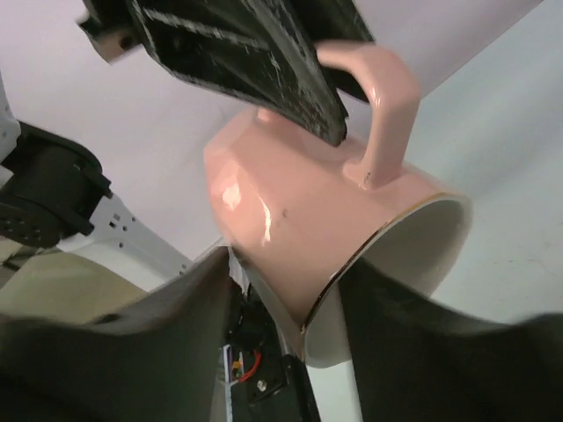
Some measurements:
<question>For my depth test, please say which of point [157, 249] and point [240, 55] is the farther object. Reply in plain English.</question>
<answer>Point [157, 249], it's more distant.</answer>
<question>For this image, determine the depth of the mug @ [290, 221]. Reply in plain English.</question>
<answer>112 millimetres.</answer>
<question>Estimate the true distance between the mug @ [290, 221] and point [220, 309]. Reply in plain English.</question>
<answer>My estimate is 41 millimetres.</answer>
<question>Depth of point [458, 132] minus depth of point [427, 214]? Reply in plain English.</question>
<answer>Point [458, 132] sits 403 millimetres further back.</answer>
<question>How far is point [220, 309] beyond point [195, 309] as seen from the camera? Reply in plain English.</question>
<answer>My estimate is 31 millimetres.</answer>
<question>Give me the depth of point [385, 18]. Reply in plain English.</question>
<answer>Roughly 608 millimetres.</answer>
